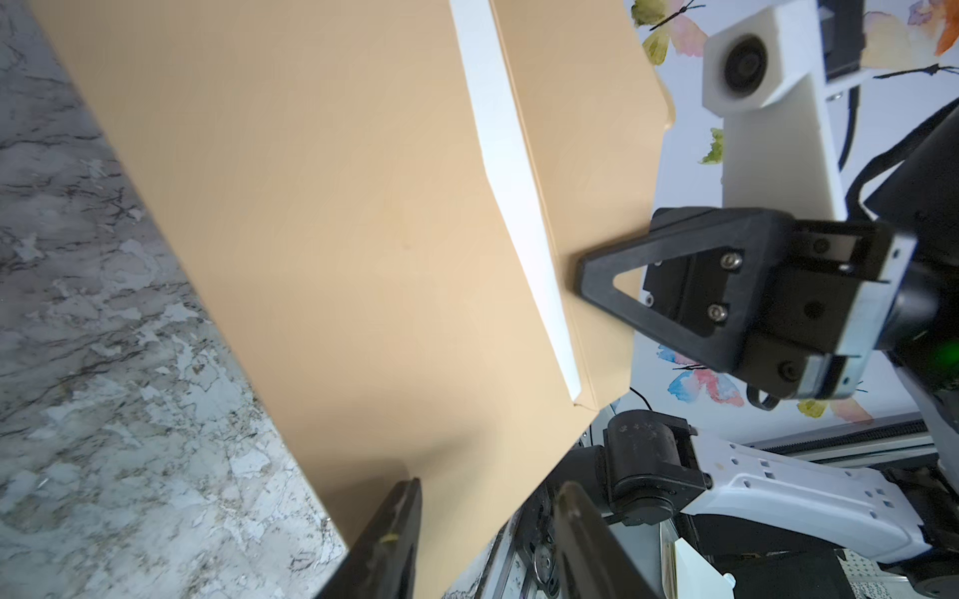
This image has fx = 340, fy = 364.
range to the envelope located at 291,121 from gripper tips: 4 in.
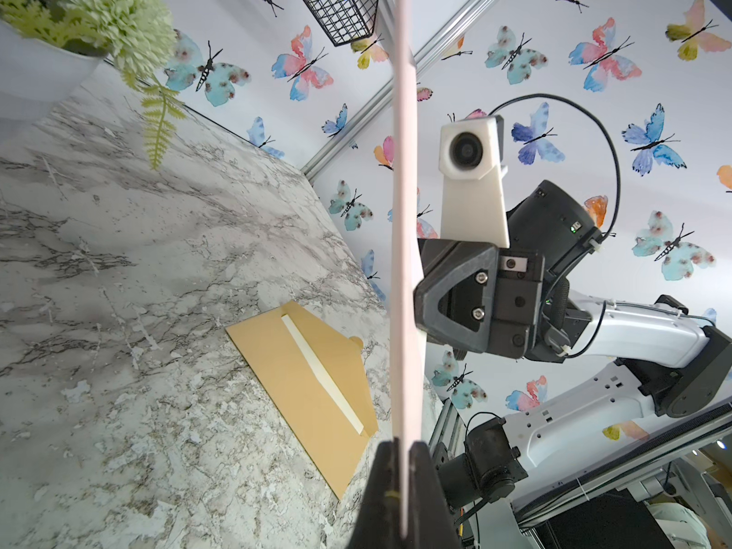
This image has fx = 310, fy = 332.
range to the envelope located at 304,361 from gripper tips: 14 in.
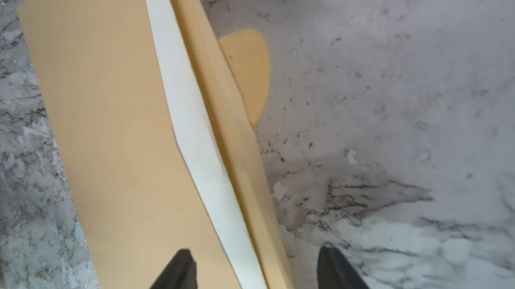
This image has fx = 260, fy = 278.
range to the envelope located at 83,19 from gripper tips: 6 in.
